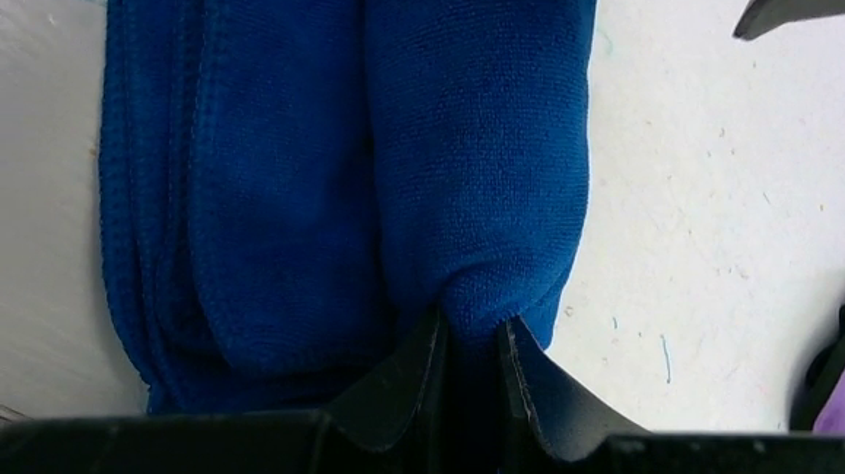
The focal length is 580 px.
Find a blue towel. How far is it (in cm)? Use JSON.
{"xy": [345, 127], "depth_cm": 15.4}
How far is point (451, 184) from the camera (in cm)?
13.0
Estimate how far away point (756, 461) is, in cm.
3.2
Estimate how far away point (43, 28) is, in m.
0.126
